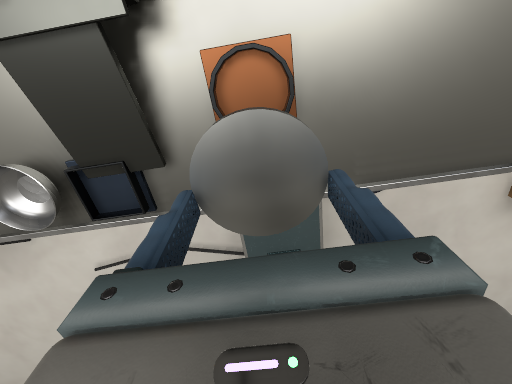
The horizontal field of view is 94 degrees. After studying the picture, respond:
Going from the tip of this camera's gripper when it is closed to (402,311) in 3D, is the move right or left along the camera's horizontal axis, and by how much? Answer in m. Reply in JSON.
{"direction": "right", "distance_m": 0.029}

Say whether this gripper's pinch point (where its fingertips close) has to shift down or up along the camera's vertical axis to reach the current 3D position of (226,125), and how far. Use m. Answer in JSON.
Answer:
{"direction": "up", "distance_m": 0.039}

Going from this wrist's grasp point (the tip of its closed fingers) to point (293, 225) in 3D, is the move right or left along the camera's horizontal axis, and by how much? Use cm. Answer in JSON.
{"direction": "right", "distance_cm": 2.3}

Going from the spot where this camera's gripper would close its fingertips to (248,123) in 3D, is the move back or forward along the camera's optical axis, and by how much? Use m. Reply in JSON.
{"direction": "back", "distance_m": 0.025}

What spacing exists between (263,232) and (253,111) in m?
0.086

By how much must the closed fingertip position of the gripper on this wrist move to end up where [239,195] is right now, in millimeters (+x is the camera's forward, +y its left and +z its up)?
(-3, 15, -2)

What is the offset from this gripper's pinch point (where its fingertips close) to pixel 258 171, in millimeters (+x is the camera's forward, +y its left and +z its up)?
(-11, 2, 14)

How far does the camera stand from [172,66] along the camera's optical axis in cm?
41.0

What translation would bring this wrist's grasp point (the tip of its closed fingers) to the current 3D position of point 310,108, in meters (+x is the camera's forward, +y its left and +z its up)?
(0.280, -0.097, 0.155)

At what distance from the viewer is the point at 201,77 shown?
41.8 cm

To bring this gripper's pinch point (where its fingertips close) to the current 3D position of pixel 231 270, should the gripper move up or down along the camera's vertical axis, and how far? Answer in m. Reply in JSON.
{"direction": "down", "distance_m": 0.023}

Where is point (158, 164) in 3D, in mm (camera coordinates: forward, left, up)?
(464, 189, 53)

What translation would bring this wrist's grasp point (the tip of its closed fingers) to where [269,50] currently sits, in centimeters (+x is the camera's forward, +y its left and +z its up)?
(20.4, -1.7, 21.8)

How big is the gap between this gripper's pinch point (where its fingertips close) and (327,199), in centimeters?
134.3

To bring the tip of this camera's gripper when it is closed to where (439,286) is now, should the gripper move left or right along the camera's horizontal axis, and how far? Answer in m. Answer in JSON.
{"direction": "right", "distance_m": 0.041}

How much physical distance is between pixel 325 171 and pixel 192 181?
0.282ft

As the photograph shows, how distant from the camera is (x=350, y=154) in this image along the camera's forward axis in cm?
48.7

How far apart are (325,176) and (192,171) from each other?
0.085 metres

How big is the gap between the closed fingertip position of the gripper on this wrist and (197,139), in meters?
0.344

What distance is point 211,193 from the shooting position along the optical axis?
160mm
